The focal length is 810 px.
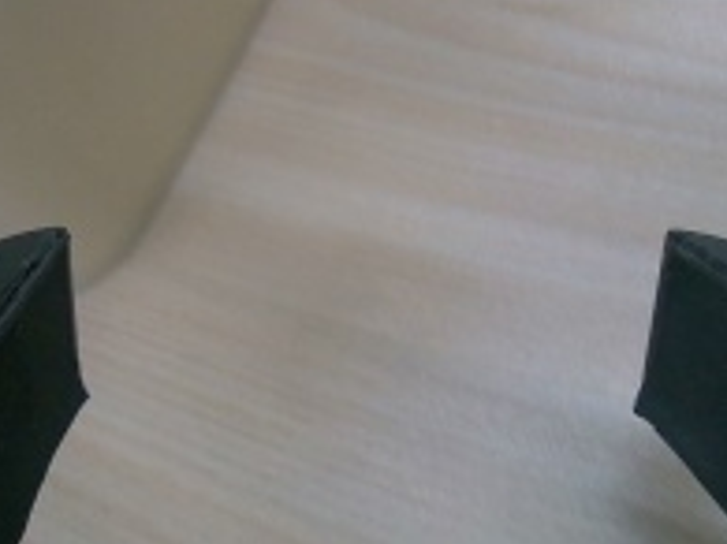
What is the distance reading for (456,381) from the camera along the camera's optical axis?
0.14m

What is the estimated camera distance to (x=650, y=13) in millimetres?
166

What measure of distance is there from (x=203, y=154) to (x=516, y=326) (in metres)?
0.08

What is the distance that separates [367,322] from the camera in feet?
0.49

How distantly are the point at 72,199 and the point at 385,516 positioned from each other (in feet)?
0.27

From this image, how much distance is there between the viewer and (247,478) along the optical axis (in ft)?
0.47

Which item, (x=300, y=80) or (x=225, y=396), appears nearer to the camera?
(x=225, y=396)

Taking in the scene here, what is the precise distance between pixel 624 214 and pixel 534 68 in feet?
0.13

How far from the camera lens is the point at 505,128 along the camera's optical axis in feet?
0.53

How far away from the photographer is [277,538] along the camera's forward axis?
13.6 cm

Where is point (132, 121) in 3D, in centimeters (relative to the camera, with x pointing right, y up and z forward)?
(-4.7, 3.0, 15.9)

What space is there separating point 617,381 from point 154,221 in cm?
9.8

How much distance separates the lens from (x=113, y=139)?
156 mm

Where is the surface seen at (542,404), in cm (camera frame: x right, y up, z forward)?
(2.8, -2.1, 13.5)

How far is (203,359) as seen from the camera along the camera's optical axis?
6.10 inches

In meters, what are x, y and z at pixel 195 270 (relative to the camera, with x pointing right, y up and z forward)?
(-0.035, 0.000, 0.165)

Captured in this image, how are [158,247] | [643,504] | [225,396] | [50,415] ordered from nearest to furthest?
[50,415], [643,504], [225,396], [158,247]

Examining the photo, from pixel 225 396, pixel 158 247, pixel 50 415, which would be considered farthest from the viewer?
pixel 158 247

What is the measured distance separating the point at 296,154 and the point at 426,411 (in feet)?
0.21

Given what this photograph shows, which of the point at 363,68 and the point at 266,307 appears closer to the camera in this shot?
the point at 266,307

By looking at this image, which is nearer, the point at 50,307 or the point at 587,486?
the point at 50,307

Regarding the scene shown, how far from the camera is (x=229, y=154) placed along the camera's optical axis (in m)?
0.18

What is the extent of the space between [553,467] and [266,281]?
0.06m
